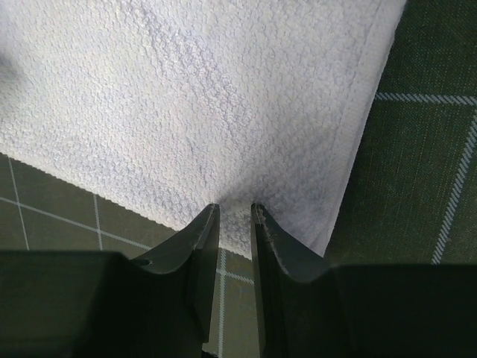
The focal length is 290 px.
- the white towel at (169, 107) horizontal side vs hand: Left
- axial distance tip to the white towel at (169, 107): 4.3 cm
